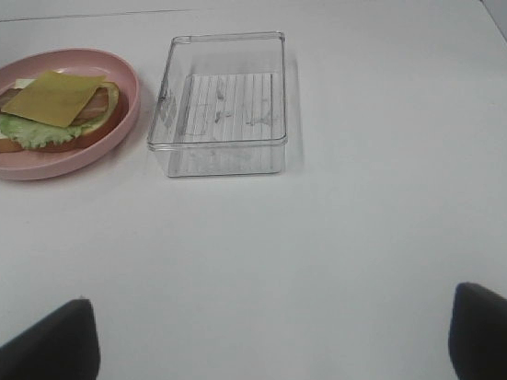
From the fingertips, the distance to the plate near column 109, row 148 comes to 16 in.
